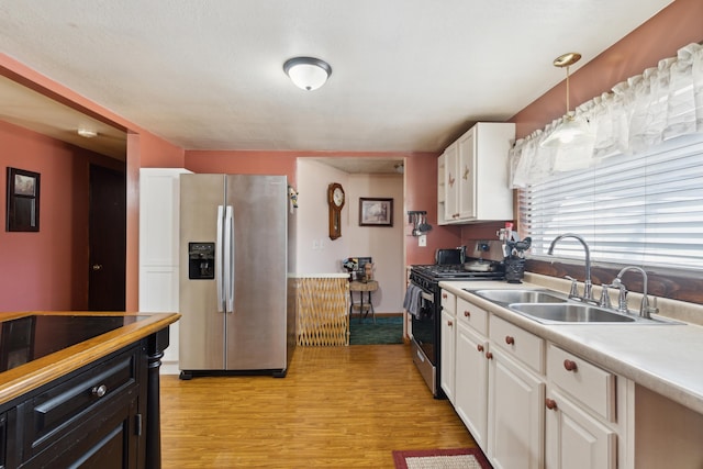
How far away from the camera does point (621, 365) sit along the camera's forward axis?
80 centimetres

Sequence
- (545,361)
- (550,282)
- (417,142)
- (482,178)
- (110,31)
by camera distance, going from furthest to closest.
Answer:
(417,142), (482,178), (550,282), (110,31), (545,361)

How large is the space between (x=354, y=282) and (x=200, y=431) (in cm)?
258

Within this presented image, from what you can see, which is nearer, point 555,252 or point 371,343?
point 555,252

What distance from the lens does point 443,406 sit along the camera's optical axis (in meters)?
2.21

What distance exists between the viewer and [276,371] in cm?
271

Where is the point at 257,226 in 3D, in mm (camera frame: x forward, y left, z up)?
(2674, 830, 68)

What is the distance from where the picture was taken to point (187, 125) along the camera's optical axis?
2.79 meters

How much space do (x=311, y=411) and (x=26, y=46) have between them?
2742 mm

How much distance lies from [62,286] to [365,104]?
3637 mm

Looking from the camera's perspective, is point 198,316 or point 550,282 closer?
point 550,282

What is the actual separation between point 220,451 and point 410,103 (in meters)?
2.61

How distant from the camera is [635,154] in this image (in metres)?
1.42

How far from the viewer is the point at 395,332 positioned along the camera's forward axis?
3.91 metres

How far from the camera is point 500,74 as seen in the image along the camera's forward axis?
6.13 ft

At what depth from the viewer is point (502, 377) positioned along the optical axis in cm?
144

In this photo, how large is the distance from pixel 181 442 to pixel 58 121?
2.91 m

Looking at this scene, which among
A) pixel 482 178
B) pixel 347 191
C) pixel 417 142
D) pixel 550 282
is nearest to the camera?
pixel 550 282

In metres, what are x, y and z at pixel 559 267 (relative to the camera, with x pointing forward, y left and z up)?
(1.94, -1.34, -0.21)

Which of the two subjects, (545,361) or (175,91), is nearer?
(545,361)

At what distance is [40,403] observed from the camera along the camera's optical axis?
765 mm

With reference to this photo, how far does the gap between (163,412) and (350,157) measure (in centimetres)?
291

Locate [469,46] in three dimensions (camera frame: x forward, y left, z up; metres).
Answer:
(1.59, -0.62, 0.98)
